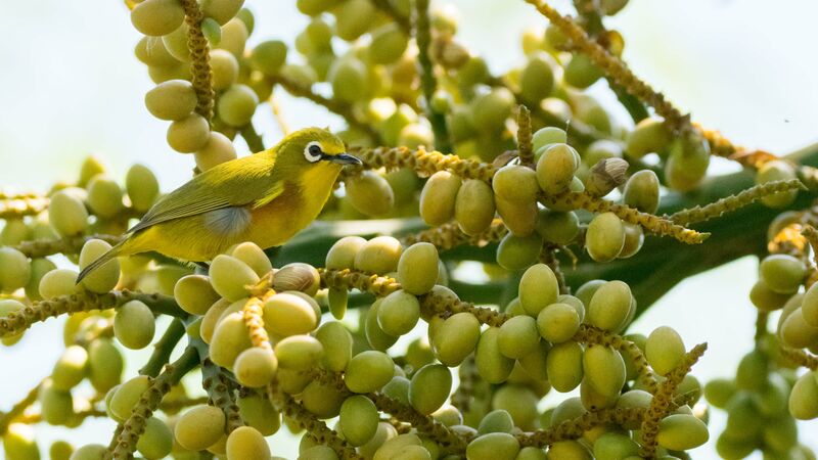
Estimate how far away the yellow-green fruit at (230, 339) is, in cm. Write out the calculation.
Edges: (231, 312), (231, 369)
Physical span ≈ 2.0 cm
Span in the image = 369 - 312 = 57 px
Focal length ≈ 14610 px
Depth = focal length × physical span / span in the image = 14610 × 2.0 / 57 = 512.6 cm
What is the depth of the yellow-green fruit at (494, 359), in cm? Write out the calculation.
Edges: (494, 327), (494, 383)
Physical span ≈ 2.0 cm
Span in the image = 383 - 327 = 56 px
Depth = focal length × physical span / span in the image = 14610 × 2.0 / 56 = 521.8 cm
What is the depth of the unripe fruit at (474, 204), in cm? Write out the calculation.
Edges: (474, 179), (474, 236)
Physical span ≈ 2.1 cm
Span in the image = 236 - 179 = 57 px
Depth = focal length × physical span / span in the image = 14610 × 2.1 / 57 = 538.3 cm
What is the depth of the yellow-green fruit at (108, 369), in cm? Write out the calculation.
Edges: (103, 338), (103, 393)
Physical span ≈ 2.0 cm
Span in the image = 393 - 338 = 55 px
Depth = focal length × physical span / span in the image = 14610 × 2.0 / 55 = 531.3 cm
